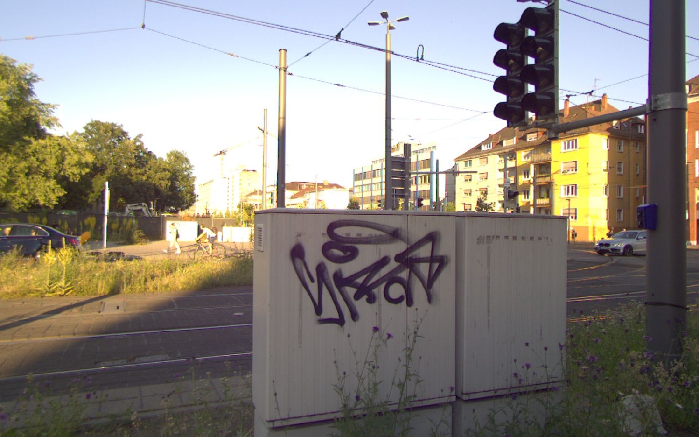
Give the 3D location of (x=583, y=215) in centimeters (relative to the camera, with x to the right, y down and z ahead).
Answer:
(3290, -39, 6701)

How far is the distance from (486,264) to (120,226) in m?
43.8

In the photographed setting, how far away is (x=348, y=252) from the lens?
2.47 metres

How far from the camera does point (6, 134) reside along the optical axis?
51489mm

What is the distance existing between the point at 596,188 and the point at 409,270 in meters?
74.1

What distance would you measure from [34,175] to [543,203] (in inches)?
2811

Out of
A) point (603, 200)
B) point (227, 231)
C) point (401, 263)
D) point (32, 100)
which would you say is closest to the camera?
point (401, 263)

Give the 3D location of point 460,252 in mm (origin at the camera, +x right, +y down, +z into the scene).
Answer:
(655, 195, 2790)

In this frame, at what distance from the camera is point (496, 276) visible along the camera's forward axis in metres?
2.87

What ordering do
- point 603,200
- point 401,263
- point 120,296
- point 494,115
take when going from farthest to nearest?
point 603,200 > point 120,296 > point 494,115 > point 401,263

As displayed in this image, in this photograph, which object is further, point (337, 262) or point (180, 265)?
point (180, 265)

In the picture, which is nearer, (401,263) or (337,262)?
(337,262)

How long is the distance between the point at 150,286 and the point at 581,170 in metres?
69.0

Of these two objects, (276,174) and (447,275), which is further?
(276,174)

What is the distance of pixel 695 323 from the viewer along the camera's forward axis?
5853mm

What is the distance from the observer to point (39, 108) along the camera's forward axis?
169ft

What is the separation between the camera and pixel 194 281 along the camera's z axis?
34.2 ft

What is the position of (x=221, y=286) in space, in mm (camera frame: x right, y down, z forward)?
(-2925, 1501, 10311)

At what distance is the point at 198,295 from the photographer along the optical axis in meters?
9.07

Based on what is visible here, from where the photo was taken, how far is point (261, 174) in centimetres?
3677

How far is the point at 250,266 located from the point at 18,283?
9283mm

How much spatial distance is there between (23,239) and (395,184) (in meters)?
22.7

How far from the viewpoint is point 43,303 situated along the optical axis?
26.1ft
